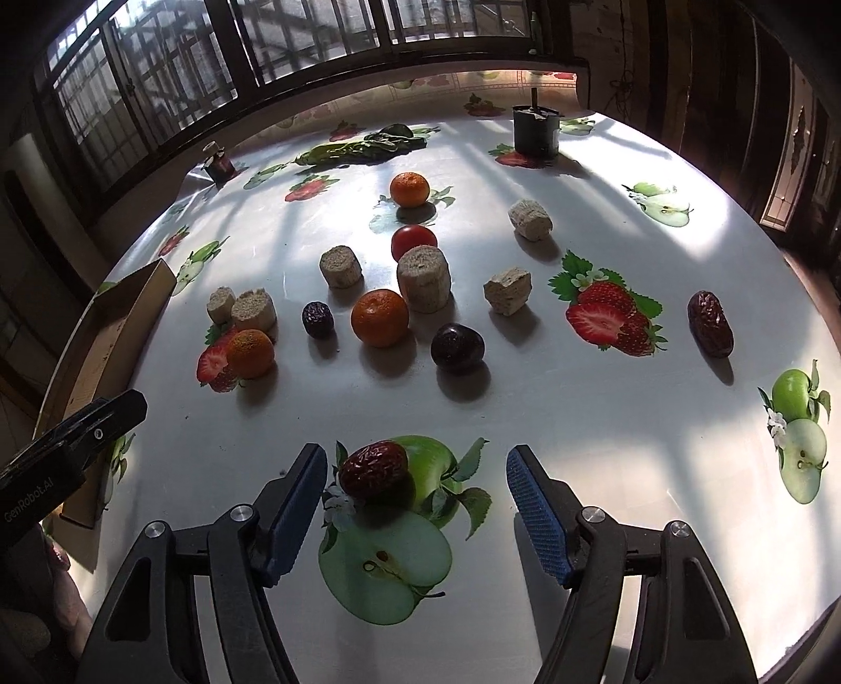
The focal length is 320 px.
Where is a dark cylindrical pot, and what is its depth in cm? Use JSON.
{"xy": [535, 132], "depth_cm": 28.4}
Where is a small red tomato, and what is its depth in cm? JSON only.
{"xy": [414, 242], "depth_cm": 20.3}
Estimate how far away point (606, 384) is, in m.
0.15
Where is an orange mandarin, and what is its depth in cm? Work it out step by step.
Location: (380, 317)
Endpoints: (350, 318), (409, 318)
Size in the image = 409 - 350 = 59 px
Real size ≈ 3.2 cm
Depth = focal length × real size / size in the image = 320 × 3.2 / 59 = 17.4 cm
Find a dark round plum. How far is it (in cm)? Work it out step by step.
Location: (458, 348)
Endpoints: (431, 342), (483, 356)
Size in the image = √((483 - 431)² + (356 - 342)²) = 54 px
Real size ≈ 2.6 cm
Depth = focal length × real size / size in the image = 320 × 2.6 / 54 = 15.4 cm
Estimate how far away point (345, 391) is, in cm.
17.3
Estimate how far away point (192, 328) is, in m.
0.24
